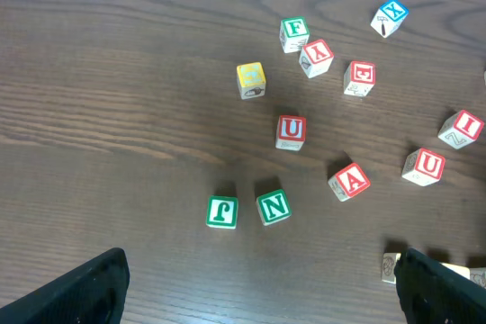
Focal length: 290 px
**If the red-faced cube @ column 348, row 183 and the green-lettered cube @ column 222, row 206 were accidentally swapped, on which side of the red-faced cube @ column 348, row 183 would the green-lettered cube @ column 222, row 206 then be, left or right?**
right

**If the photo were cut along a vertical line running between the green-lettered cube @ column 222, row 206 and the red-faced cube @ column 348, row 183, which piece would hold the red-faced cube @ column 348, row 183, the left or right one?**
right

